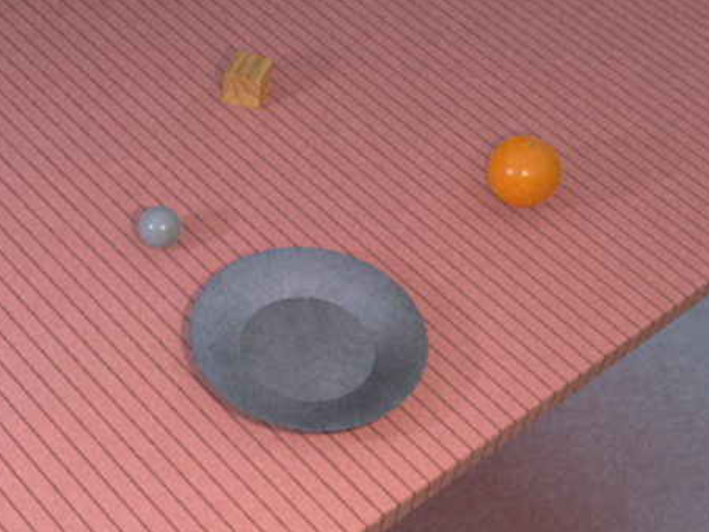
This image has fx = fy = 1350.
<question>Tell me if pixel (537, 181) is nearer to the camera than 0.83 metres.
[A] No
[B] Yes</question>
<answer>A</answer>
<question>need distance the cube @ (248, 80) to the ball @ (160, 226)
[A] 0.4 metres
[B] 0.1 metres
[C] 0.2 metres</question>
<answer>C</answer>
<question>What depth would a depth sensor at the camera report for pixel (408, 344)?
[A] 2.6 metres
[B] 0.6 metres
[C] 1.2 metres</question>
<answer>C</answer>
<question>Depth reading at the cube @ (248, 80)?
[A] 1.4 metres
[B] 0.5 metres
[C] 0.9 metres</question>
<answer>A</answer>
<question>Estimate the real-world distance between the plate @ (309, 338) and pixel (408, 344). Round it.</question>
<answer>0.1 metres</answer>
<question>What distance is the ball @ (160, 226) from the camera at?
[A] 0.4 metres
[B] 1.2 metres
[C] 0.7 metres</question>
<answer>B</answer>
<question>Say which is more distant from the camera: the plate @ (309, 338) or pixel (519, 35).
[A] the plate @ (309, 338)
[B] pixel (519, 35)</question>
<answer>B</answer>
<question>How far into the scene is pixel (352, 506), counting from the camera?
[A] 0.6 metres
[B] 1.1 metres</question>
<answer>B</answer>
